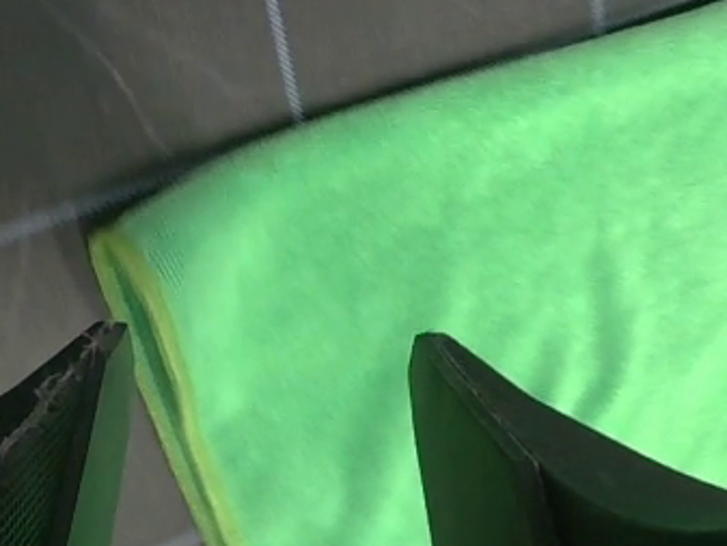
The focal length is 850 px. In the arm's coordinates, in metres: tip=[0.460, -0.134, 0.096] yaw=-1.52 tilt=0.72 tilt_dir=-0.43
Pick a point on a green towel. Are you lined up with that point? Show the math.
Green towel: at (568, 298)
Where the gripper would land if it went straight down: (174, 254)
Offset right in the picture: about 0.135 m
Offset up in the picture: about -0.032 m
Picture right, in the arm's axes = (cos(yaw), sin(yaw)) = (cos(-1.52), sin(-1.52)) = (0.051, -0.999)
Picture up, in the arm's axes = (-sin(yaw), cos(yaw)) = (0.999, 0.051)
Move = offset right * picture right + offset up * picture up = 0.135 * (0.051, -0.999) + (-0.032) * (0.999, 0.051) = (-0.025, -0.136) m
Target = tip + move = (0.460, -0.134) + (-0.025, -0.136) = (0.435, -0.270) m
Length of the move = sqrt((-0.025)^2 + (-0.136)^2) = 0.138 m
Lined up (within 0.02 m)? 0.138 >= 0.02, so no
